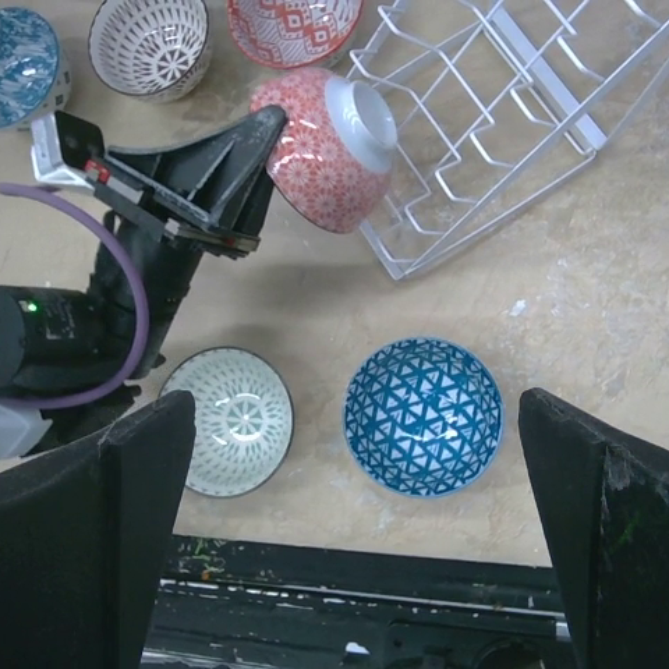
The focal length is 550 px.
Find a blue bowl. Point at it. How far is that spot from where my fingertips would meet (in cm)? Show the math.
Where the fingertips would meet: at (355, 400), depth ≈ 15.0 cm
Blue bowl: at (423, 407), depth ≈ 44.7 cm
Forward = object depth − fingertip depth = 44.7 − 15.0 = 29.7 cm
Right of the fingertips ≈ 5.3 cm
Down from the fingertips ≈ 3.8 cm
Distance = √(forward² + right² + down²) = √(29.7² + 5.3² + 3.8²) = 30.4 cm
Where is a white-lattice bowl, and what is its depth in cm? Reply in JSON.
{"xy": [149, 45], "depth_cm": 51.6}
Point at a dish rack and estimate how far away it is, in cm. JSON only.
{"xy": [506, 94], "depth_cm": 47.2}
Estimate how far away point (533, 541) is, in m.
0.430
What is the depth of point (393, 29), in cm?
44.7
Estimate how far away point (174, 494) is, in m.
0.134
